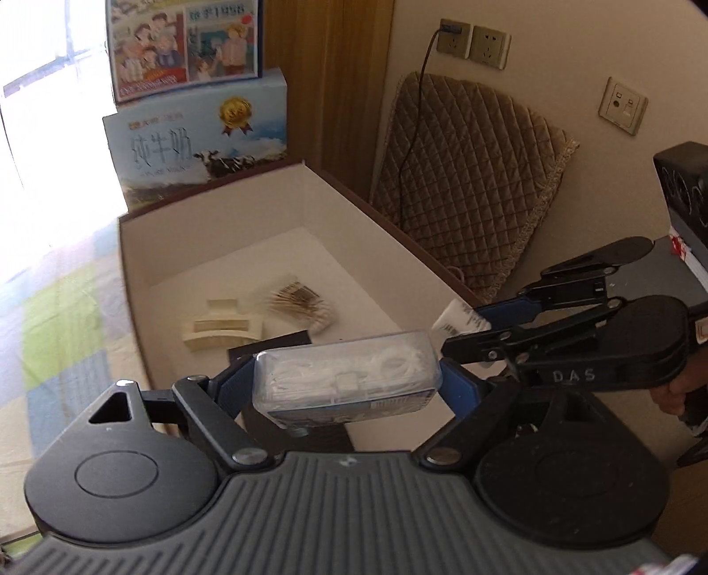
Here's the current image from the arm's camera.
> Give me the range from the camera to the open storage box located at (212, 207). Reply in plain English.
Depth: 366 millimeters.
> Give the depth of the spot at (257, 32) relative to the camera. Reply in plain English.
About 347 millimeters.
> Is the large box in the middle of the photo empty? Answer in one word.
No
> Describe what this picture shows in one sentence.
A black gripper holds a clear plastic-wrapped item in front of an open box with a few things inside, while another gripper reaches in from the right and milk cartons with printed pictures stand behind the box.
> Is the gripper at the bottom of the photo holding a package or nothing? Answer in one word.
Package
